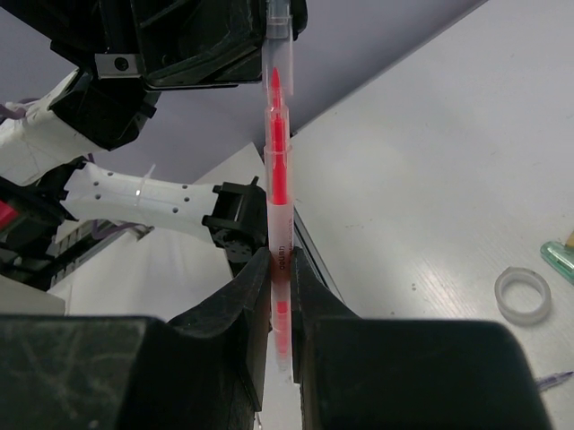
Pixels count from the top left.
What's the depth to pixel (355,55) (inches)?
About 27.0 in.
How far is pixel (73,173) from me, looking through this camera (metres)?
About 0.439 m.
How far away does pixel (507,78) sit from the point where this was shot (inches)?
About 20.5 in.
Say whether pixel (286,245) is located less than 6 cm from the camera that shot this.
Nope.
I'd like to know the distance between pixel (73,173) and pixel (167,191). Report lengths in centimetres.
About 12.1 cm.
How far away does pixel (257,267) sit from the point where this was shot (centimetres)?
About 11.8 cm.
